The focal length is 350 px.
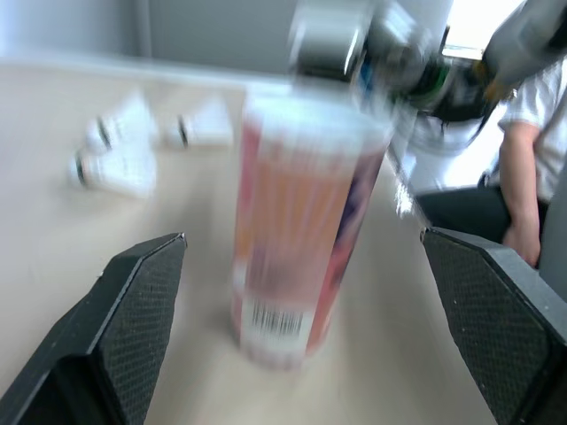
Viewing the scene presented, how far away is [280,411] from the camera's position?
0.181m

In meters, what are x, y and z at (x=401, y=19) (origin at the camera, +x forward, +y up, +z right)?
(0.223, 0.126, 0.076)

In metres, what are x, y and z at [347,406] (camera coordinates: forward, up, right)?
(0.187, -0.105, 0.034)

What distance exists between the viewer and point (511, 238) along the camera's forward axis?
35.61 inches

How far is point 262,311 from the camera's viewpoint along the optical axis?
0.585ft

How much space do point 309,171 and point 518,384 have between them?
3.55 inches

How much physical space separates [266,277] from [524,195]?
994 mm

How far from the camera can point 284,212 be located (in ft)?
0.470

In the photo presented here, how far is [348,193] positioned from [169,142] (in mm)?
339

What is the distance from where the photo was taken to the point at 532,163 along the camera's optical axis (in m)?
0.928

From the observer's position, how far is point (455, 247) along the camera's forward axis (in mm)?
86

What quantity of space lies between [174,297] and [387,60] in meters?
0.209

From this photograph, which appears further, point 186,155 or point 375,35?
point 186,155

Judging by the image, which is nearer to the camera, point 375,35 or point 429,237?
point 429,237

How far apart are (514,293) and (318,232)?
0.291 feet

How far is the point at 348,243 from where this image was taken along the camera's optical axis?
0.530 feet

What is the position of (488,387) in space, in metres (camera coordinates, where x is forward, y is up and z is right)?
(0.071, -0.036, 0.042)

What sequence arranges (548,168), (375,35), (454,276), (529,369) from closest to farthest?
(529,369), (454,276), (375,35), (548,168)

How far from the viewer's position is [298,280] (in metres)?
0.163

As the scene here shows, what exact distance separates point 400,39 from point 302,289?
169mm

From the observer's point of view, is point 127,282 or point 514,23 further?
point 514,23

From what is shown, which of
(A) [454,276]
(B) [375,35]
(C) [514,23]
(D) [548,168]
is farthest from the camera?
(D) [548,168]

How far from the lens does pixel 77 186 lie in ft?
1.072
